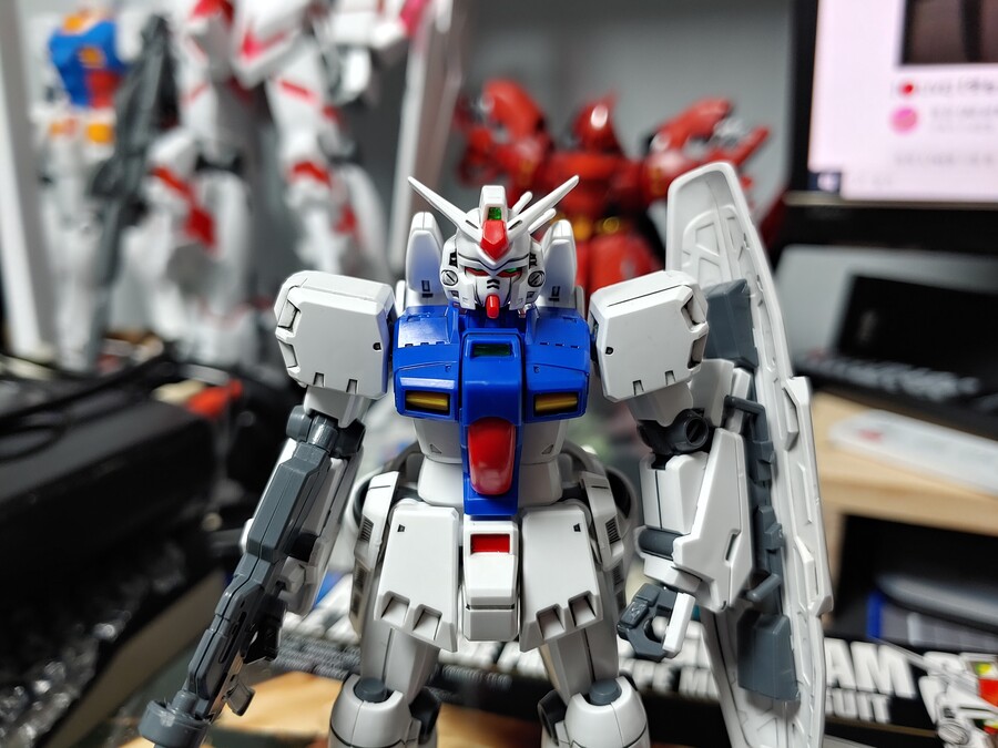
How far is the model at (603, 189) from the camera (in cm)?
49.5
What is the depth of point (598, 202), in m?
0.435
